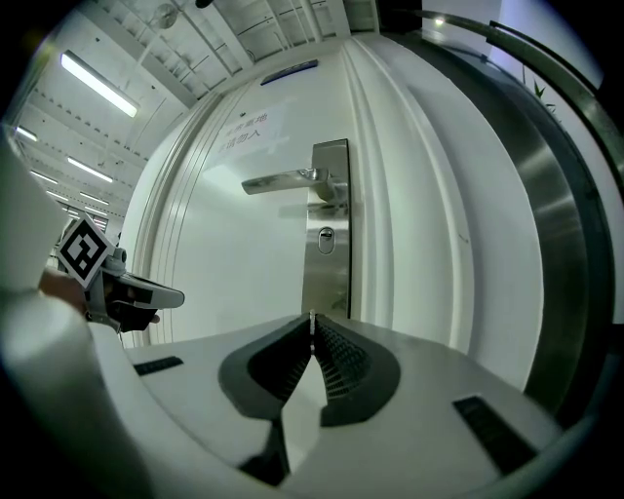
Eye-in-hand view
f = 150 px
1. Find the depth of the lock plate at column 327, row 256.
0.211 metres
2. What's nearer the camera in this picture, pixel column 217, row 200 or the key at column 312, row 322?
the key at column 312, row 322
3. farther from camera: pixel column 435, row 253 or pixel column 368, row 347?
pixel column 435, row 253
